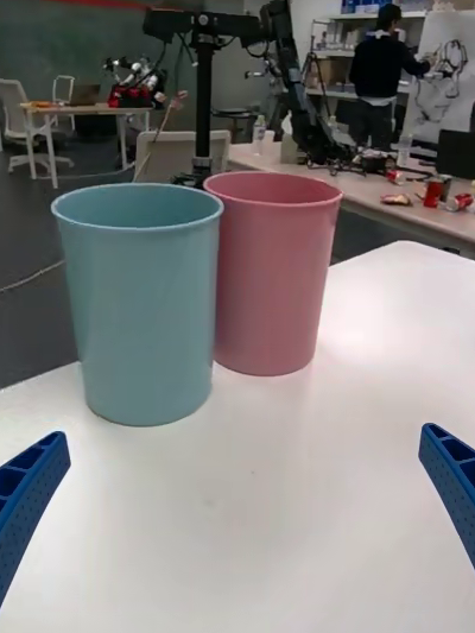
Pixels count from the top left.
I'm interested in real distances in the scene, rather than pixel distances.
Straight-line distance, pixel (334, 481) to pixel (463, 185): 2.08 m.
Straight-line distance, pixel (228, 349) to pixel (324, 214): 0.21 m.
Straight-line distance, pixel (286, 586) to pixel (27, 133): 5.23 m.
